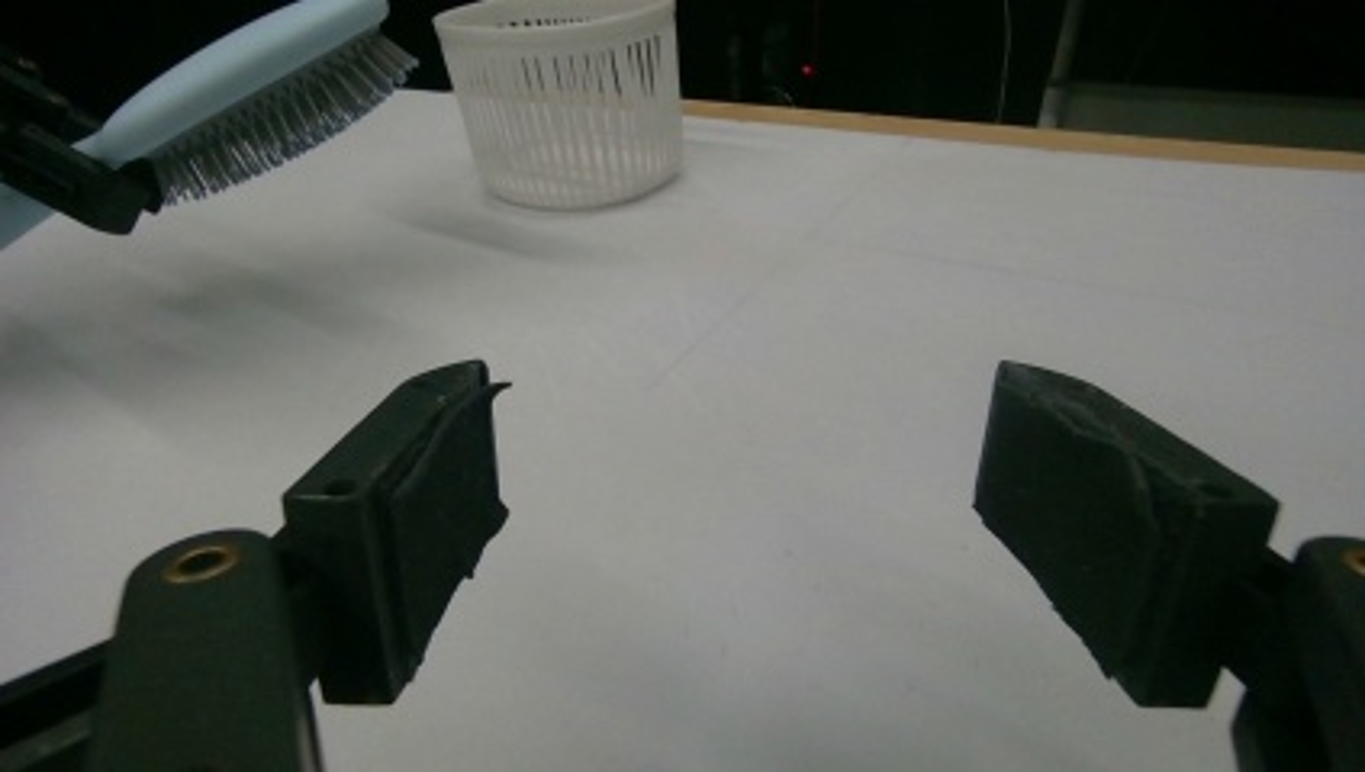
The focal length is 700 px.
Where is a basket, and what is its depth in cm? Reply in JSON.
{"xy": [564, 101], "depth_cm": 34.4}
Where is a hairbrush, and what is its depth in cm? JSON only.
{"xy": [265, 101], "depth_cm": 26.6}
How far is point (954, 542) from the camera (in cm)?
18.1
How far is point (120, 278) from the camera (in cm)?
37.5
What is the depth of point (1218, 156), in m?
0.410
